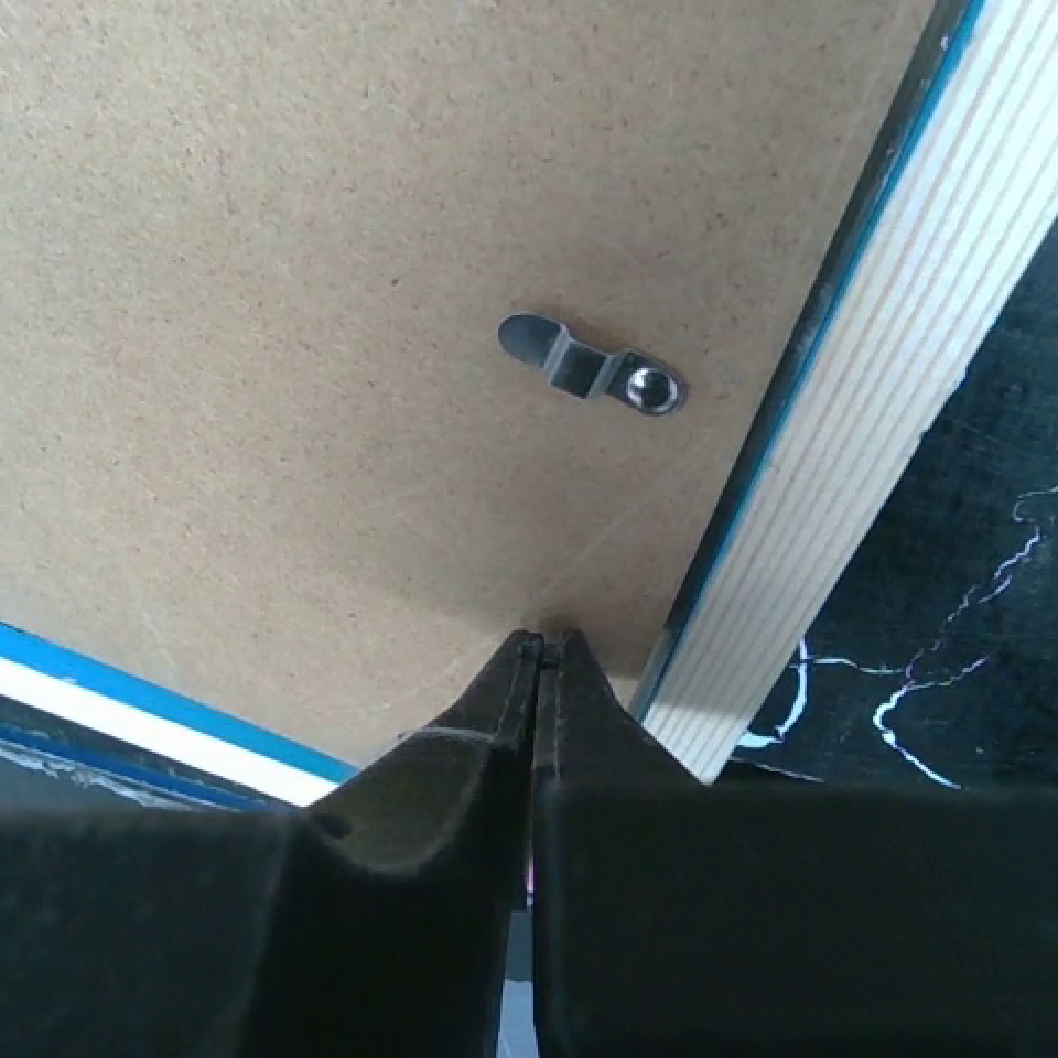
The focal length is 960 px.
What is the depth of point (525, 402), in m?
0.124
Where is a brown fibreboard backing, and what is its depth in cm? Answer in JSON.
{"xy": [95, 263], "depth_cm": 12.6}
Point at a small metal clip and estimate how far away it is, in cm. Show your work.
Pixel: (583, 369)
Edge pixels: (499, 333), (683, 401)
Apparent size = √((683 - 499)² + (401 - 333)²) = 196 px
Actual size ≈ 2.4 cm
Distance = focal length × actual size / apparent size = 960 × 2.4 / 196 = 11.8 cm
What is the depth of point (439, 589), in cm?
15.2
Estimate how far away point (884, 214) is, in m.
0.097
